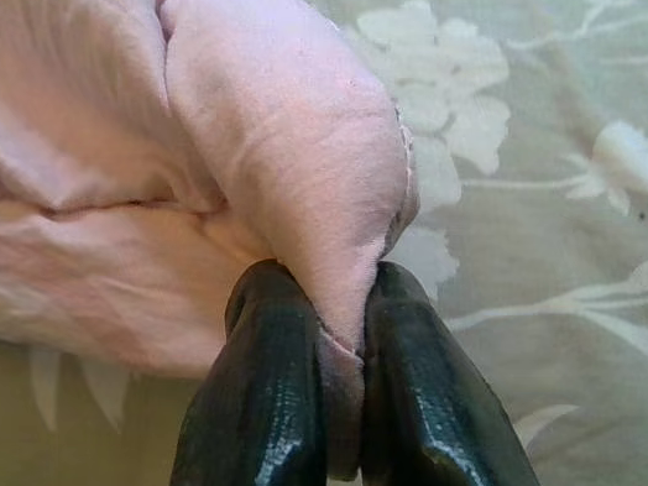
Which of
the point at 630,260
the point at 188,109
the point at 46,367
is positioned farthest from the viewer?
the point at 630,260

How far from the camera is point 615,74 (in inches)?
9.00

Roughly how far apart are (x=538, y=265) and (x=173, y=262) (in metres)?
0.135

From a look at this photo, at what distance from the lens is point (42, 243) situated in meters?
0.145

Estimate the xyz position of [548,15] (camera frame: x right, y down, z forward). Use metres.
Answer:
(0.111, -0.113, 0.245)

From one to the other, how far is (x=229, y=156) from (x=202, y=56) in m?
0.028

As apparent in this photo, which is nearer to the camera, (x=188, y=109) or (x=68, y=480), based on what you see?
(x=188, y=109)

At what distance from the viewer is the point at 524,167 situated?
0.207 meters

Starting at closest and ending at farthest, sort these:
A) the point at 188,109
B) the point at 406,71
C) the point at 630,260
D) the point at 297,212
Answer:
the point at 297,212 → the point at 188,109 → the point at 630,260 → the point at 406,71

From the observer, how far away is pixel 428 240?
19.1cm

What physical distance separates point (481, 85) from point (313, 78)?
0.158 meters

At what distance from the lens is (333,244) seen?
7.7 centimetres

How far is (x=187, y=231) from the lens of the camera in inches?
5.08

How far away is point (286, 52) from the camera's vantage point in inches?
3.88

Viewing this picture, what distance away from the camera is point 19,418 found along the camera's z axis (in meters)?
0.164

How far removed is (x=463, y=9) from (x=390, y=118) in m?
0.190

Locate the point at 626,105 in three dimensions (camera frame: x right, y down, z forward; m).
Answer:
(0.135, -0.062, 0.221)

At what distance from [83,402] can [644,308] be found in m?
0.202

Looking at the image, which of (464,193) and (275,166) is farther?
(464,193)

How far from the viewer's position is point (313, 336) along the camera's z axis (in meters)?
0.065

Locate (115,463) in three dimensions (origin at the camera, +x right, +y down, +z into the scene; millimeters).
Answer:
(-71, 75, 162)
